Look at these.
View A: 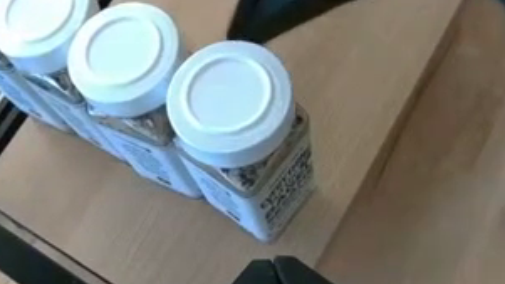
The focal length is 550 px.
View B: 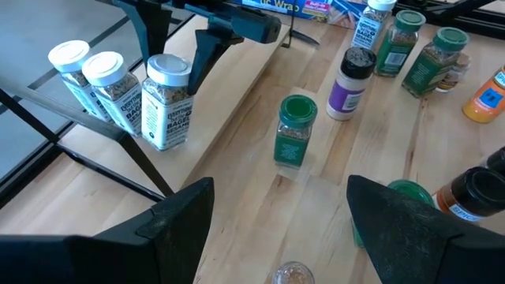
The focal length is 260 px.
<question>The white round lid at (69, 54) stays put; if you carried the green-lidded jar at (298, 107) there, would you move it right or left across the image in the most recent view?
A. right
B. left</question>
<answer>B</answer>
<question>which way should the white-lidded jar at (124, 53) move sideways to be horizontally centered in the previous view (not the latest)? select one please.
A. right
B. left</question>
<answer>A</answer>
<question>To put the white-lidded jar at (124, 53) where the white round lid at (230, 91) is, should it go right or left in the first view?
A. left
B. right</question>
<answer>B</answer>
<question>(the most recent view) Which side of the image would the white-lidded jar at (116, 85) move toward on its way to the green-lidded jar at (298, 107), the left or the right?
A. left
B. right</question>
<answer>B</answer>
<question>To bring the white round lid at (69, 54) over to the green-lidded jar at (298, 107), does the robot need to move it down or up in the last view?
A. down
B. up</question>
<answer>A</answer>
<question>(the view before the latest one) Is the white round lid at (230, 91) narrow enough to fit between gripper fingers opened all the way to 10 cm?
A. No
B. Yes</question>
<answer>B</answer>
